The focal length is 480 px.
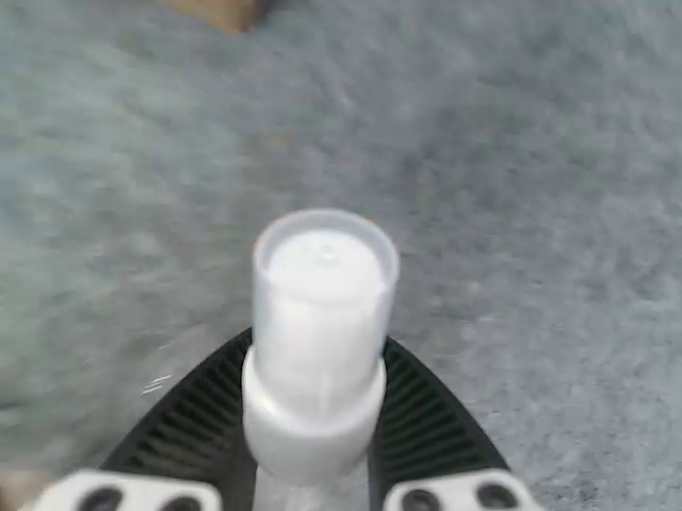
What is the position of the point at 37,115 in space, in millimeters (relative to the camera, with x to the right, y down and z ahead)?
(-126, -57, 194)

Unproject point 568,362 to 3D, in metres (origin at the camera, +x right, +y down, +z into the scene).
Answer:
(0.118, 0.058, 0.261)

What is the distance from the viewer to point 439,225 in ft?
0.762

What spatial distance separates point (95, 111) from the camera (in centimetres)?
19.7

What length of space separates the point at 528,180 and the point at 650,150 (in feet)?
0.221

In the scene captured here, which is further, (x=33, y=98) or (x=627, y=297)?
(x=627, y=297)

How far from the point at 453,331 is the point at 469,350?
15 mm

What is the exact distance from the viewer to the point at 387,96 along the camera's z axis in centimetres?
21.6

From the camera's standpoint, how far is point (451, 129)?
224 millimetres

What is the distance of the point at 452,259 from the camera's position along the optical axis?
23.7 cm

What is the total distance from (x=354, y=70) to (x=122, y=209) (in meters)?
0.117

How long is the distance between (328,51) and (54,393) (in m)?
0.194

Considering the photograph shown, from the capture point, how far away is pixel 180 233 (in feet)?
0.694

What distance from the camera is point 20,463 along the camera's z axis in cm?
21.9

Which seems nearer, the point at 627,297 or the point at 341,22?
the point at 341,22

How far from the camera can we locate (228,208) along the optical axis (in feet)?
0.699
